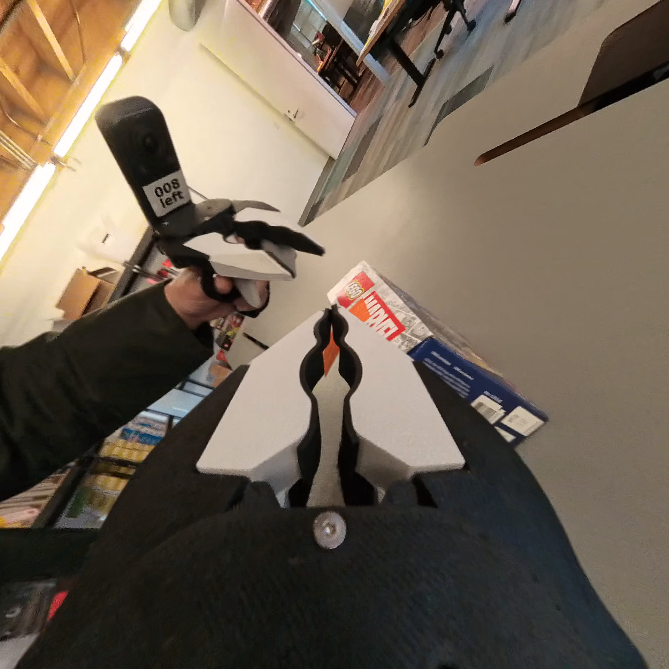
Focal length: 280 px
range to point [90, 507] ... 2.1 meters
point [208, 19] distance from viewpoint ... 3.8 meters
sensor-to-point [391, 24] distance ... 2.5 meters
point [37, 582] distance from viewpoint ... 0.3 meters
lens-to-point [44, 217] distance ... 3.4 meters
